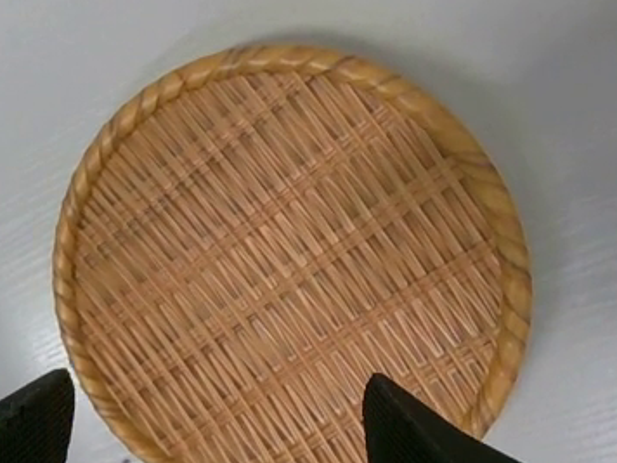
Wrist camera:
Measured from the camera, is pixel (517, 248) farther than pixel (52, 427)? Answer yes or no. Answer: yes
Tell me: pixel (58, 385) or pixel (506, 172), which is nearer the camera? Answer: pixel (58, 385)
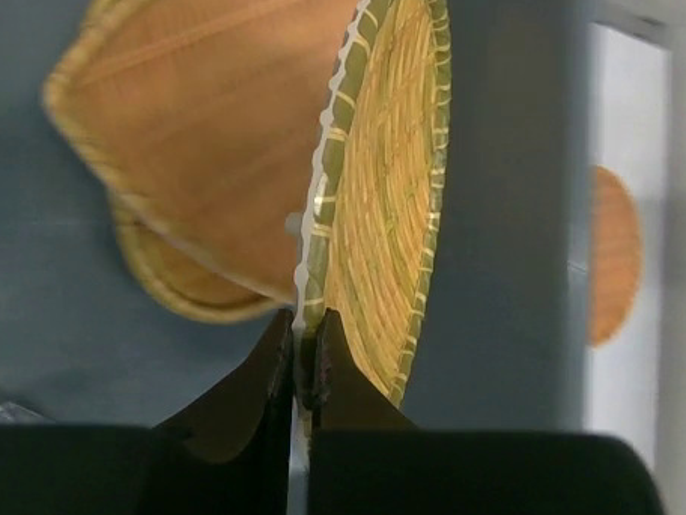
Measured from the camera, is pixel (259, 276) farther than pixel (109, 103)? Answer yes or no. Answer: yes
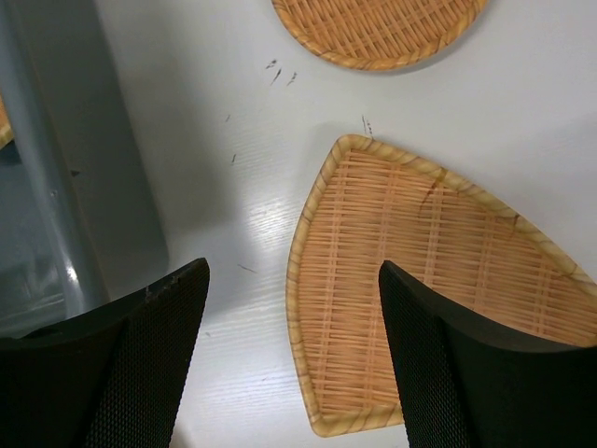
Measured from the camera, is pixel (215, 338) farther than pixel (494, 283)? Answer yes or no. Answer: yes
